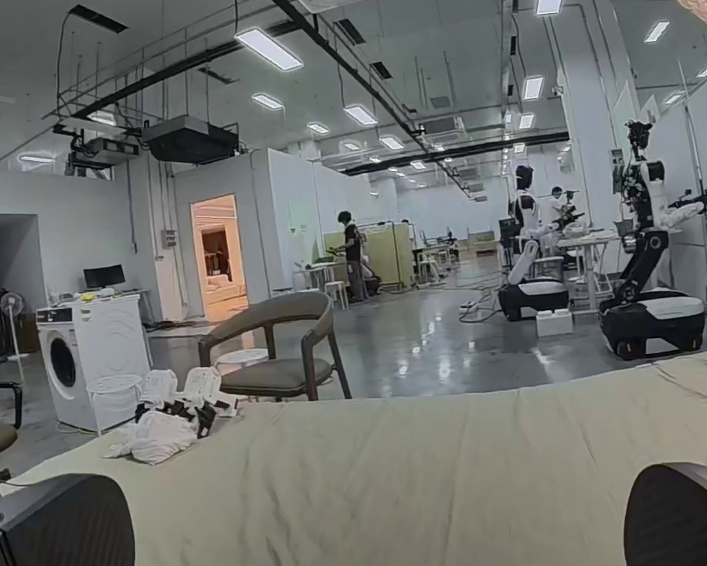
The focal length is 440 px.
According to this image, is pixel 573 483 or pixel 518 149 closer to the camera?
pixel 573 483

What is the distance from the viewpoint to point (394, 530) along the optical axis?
651mm

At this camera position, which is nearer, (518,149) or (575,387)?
(575,387)

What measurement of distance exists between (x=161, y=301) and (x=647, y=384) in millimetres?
7868

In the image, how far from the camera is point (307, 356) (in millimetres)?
1727

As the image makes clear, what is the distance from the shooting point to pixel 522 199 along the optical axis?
408.4 cm

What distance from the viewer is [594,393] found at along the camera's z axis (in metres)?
1.019

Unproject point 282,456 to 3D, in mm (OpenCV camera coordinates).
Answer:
(-174, 417, 1002)

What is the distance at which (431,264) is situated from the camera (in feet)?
25.712

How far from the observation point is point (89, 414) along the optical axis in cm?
251.3

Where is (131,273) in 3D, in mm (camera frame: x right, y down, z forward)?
(-4233, -138, 7742)

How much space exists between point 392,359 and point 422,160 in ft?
17.131

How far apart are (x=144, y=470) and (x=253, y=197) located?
721.4 centimetres

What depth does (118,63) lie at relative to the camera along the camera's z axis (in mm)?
6889

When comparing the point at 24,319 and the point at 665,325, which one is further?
the point at 24,319

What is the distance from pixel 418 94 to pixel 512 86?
1.953 metres

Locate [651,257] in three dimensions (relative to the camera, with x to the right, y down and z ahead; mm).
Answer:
(1932, -140, 2419)

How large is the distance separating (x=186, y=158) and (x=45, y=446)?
21.018ft

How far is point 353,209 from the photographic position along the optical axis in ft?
26.749

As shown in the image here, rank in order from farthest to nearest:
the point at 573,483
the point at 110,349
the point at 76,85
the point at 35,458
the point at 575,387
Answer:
the point at 76,85 → the point at 110,349 → the point at 35,458 → the point at 575,387 → the point at 573,483

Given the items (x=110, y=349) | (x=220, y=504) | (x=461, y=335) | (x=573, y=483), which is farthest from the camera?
(x=461, y=335)

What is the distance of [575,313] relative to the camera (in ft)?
12.270

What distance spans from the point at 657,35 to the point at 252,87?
26.287 ft
